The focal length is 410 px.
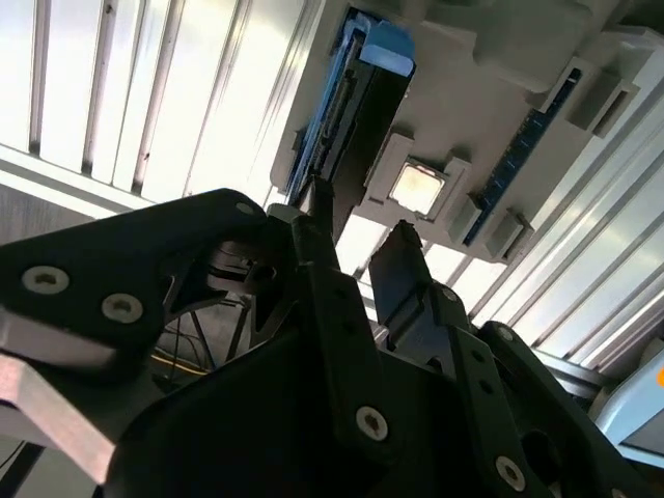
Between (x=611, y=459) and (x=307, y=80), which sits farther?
(x=307, y=80)

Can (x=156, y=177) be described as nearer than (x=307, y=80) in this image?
No

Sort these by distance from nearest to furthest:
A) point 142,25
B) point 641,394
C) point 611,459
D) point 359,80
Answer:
point 611,459
point 359,80
point 142,25
point 641,394

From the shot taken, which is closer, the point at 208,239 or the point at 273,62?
the point at 208,239

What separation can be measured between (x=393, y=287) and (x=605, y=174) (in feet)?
0.901

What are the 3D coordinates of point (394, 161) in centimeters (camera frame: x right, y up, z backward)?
(4.7, 6.2, -29.8)

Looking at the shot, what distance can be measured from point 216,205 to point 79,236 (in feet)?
0.112

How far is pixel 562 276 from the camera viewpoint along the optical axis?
0.366 m

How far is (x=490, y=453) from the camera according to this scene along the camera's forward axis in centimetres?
6.8

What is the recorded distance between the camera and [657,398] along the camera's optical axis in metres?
0.390

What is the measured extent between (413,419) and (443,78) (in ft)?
0.825

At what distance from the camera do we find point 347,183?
0.158m

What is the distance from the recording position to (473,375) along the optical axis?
0.281 ft

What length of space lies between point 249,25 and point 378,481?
28.3 cm

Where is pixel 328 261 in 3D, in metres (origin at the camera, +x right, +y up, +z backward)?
(0.000, -0.004, -0.103)

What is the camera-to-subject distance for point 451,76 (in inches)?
10.74

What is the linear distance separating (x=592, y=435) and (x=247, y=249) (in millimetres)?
89

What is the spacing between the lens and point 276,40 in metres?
0.274

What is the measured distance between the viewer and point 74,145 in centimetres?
31.6

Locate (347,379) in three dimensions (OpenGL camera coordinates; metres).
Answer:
(0.003, -0.022, -0.069)

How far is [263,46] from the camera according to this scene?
0.276m

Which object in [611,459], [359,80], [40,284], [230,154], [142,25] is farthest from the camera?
[230,154]

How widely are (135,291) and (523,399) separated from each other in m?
0.093
